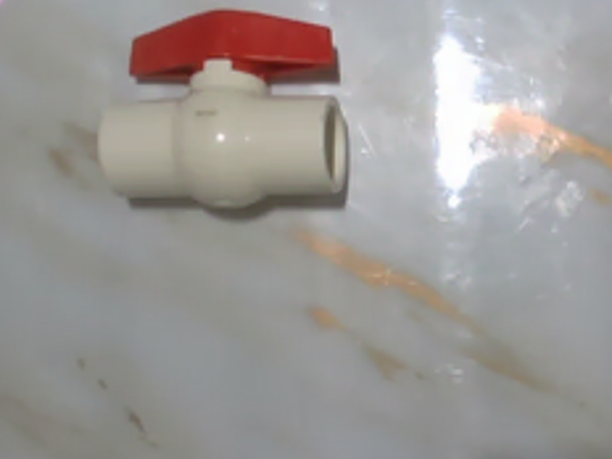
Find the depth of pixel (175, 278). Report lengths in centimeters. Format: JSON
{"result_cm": 43.8}
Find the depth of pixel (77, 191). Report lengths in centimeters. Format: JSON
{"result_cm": 44.5}
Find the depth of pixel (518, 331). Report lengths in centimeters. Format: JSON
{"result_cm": 42.0}
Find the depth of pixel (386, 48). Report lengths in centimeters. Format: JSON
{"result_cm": 43.2}
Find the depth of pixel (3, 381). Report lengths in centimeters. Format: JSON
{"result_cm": 44.5}
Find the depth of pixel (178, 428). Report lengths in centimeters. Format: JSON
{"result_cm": 43.5}
